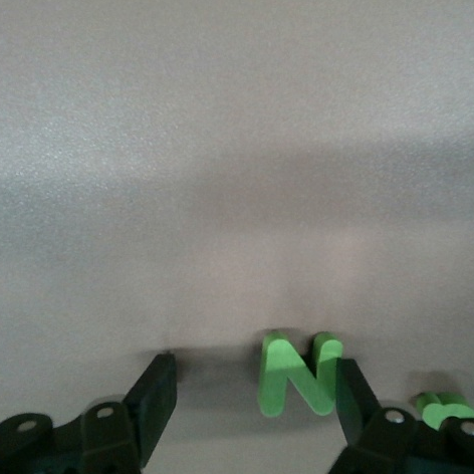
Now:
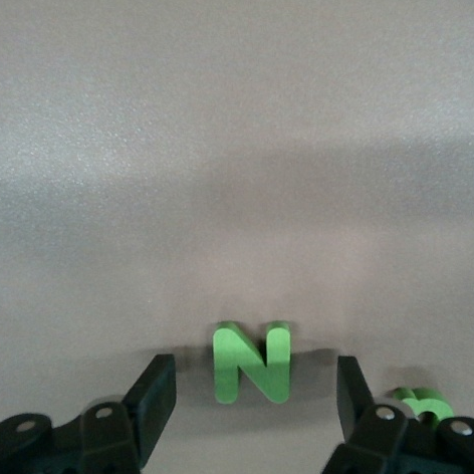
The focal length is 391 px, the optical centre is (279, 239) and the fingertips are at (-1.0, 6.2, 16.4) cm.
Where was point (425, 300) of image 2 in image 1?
[447, 304]
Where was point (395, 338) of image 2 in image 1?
[417, 343]
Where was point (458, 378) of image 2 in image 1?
out of view
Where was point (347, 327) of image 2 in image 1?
[365, 330]
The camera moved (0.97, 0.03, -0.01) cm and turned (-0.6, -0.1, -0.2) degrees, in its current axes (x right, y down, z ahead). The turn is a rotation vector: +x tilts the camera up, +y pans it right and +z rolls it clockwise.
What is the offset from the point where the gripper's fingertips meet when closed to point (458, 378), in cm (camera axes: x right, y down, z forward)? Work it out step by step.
Match in image 1: out of view, so can't triangulate
Estimated depth ≈ 16.1 cm
Right of the camera ≈ 7.5 cm
Down from the camera ≈ 5.8 cm
From the fingertips = (right, down, depth) - fingertips = (7.5, 5.8, 16.1) - (-1.0, 6.2, 16.4) = (8.5, -0.4, -0.3) cm
If I closed now, would that point be between the fingertips? no
